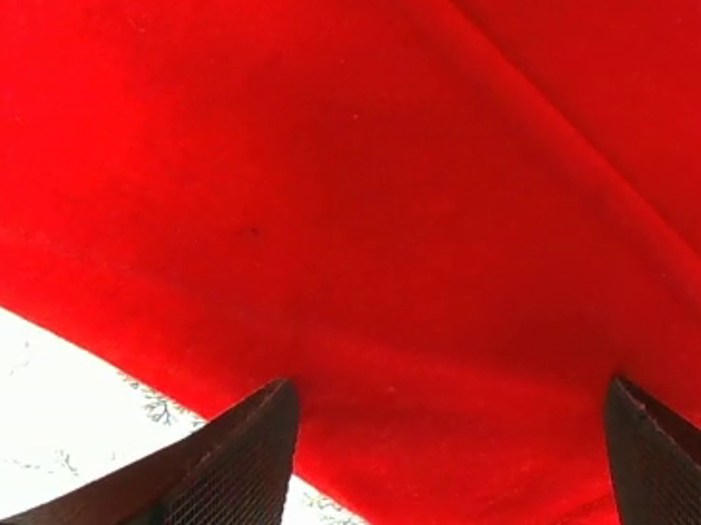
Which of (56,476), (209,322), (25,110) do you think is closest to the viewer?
(25,110)

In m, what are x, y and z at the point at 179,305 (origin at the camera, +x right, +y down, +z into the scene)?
(-0.033, 0.009, 0.152)

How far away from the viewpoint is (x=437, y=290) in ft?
0.45

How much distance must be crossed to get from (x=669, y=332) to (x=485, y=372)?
0.118ft

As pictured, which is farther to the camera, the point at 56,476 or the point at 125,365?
the point at 56,476

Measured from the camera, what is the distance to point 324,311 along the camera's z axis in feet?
0.48

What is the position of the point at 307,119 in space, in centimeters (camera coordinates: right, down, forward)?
(-0.6, -2.2, 12.2)

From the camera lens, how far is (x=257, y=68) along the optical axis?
0.12 meters

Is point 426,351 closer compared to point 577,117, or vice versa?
point 577,117

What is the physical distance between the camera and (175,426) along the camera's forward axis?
18.0 cm

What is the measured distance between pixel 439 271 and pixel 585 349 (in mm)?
32

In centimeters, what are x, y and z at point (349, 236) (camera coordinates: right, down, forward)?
(0.0, -0.4, 13.4)

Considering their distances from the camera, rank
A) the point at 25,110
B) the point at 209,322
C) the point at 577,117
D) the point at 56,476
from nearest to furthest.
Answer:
the point at 577,117 < the point at 25,110 < the point at 209,322 < the point at 56,476

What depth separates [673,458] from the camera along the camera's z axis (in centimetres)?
9.7

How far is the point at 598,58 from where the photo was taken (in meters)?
0.10

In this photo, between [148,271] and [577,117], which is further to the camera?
[148,271]

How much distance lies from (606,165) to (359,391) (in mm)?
70

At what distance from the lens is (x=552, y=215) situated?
12.2cm

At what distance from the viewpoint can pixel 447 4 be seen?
0.348 feet

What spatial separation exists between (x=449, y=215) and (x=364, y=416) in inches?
2.12

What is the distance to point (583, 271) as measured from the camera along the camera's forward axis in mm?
127

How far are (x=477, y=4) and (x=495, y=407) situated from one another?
3.15 inches
